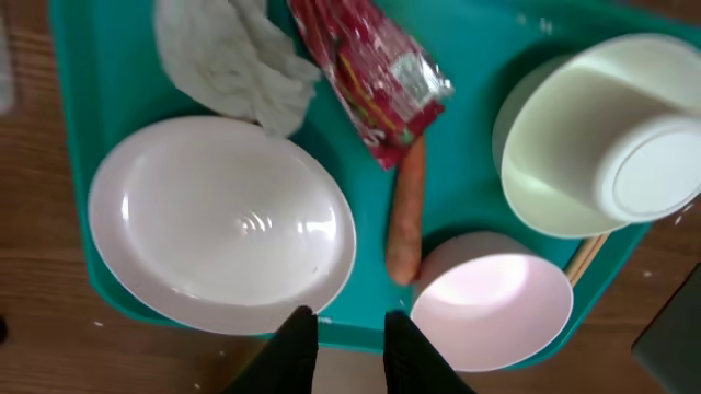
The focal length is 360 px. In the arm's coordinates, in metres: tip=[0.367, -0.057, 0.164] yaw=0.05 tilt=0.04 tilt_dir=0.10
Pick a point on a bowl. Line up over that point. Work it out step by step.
Bowl: at (495, 297)
Going straight down, the gripper lands at: (341, 142)
Error right in the picture ≈ 0.135 m
Error up in the picture ≈ -0.142 m
Picture right, in the arm's axes = (cos(yaw), sin(yaw)) = (cos(0.05), sin(0.05)) = (0.999, 0.050)
Picture up, in the arm's axes = (-sin(yaw), cos(yaw)) = (-0.050, 0.999)
Move = error right × picture right + error up × picture up = 0.135 × (0.999, 0.050) + (-0.142) × (-0.050, 0.999) = (0.142, -0.135) m
New position = tip + move = (0.367, -0.057) + (0.142, -0.135) = (0.509, -0.192) m
Length of the move = √(0.142² + (-0.135)²) = 0.196 m
Lined up to begin with (within 0.02 m)? 0.196 ≥ 0.02, so no
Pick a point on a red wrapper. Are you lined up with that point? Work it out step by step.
Red wrapper: at (388, 81)
Going straight down, the gripper lands at: (341, 142)
Error right in the picture ≈ 0.028 m
Error up in the picture ≈ 0.043 m
Picture right, in the arm's axes = (cos(yaw), sin(yaw)) = (cos(0.05), sin(0.05)) = (0.999, 0.050)
Picture up, in the arm's axes = (-sin(yaw), cos(yaw)) = (-0.050, 0.999)
Move = error right × picture right + error up × picture up = 0.028 × (0.999, 0.050) + 0.043 × (-0.050, 0.999) = (0.026, 0.044) m
New position = tip + move = (0.367, -0.057) + (0.026, 0.044) = (0.393, -0.013) m
Length of the move = √(0.026² + 0.044²) = 0.051 m
Lined up (within 0.02 m)? 0.051 ≥ 0.02, so no
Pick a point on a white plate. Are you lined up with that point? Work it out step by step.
White plate: at (222, 229)
Going straight down, the gripper lands at: (341, 142)
Error right in the picture ≈ -0.091 m
Error up in the picture ≈ -0.069 m
Picture right, in the arm's axes = (cos(yaw), sin(yaw)) = (cos(0.05), sin(0.05)) = (0.999, 0.050)
Picture up, in the arm's axes = (-sin(yaw), cos(yaw)) = (-0.050, 0.999)
Move = error right × picture right + error up × picture up = -0.091 × (0.999, 0.050) + (-0.069) × (-0.050, 0.999) = (-0.087, -0.073) m
New position = tip + move = (0.367, -0.057) + (-0.087, -0.073) = (0.280, -0.130) m
Length of the move = √((-0.087)² + (-0.073)²) = 0.114 m
Lined up (within 0.02 m)? 0.114 ≥ 0.02, so no
